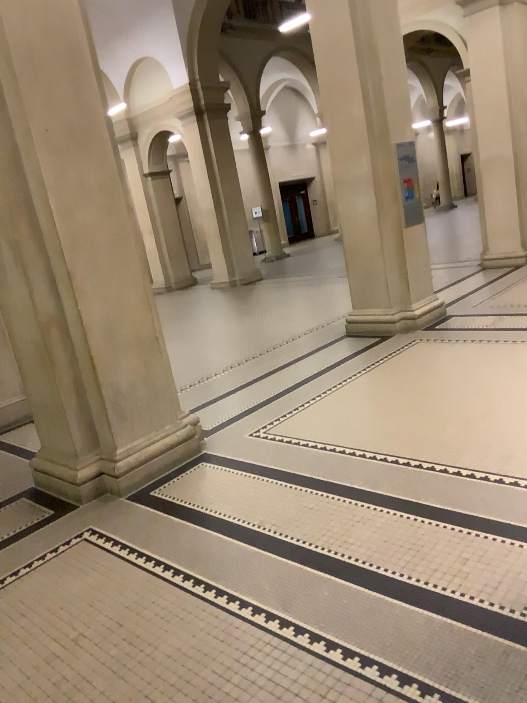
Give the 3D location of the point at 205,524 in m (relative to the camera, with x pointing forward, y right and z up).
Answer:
(3.29, -0.32, -1.02)

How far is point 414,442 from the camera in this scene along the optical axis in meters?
3.82

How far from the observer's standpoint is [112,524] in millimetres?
3490

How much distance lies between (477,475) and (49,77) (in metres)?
3.46

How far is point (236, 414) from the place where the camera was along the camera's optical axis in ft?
15.8

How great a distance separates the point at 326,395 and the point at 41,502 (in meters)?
2.36

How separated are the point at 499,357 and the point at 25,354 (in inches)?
149

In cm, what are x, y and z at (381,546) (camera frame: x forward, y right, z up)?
(277, 57, -96)

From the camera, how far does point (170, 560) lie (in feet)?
9.84

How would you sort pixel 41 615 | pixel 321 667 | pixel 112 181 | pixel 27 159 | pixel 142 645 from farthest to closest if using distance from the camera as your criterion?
1. pixel 112 181
2. pixel 27 159
3. pixel 41 615
4. pixel 142 645
5. pixel 321 667

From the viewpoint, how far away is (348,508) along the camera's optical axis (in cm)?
317

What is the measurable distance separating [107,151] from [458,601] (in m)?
3.32

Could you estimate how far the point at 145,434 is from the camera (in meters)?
4.14

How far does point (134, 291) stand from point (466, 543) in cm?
267

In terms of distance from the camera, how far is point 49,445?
4.09 m

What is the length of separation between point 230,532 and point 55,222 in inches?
85.2

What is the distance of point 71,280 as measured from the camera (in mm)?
3740

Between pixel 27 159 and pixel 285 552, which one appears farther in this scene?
pixel 27 159

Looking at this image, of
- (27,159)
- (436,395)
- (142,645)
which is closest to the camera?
(142,645)

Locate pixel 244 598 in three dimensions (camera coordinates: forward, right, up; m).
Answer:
(2.59, -0.08, -1.13)

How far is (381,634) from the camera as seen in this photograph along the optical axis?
2.23 m

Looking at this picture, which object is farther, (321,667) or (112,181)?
(112,181)

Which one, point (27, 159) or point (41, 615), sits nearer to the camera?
point (41, 615)
